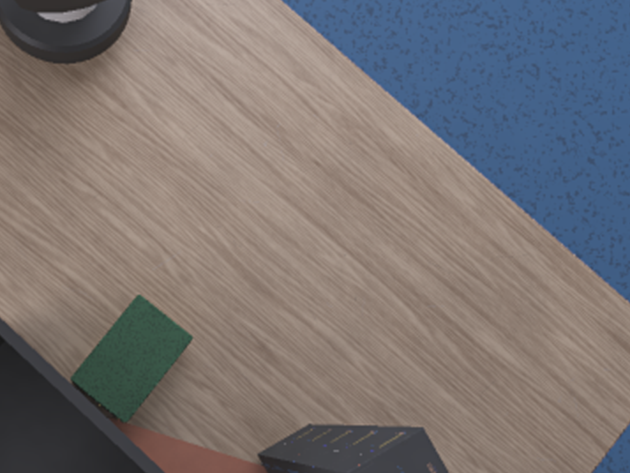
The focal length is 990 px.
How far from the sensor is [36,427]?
777 mm

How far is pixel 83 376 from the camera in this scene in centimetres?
76.1

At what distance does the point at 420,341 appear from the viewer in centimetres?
86.7

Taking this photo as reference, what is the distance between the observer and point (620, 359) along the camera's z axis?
2.967ft

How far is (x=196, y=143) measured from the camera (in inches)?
33.67

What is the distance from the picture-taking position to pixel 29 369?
784 millimetres

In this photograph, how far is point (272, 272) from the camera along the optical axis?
0.849 metres
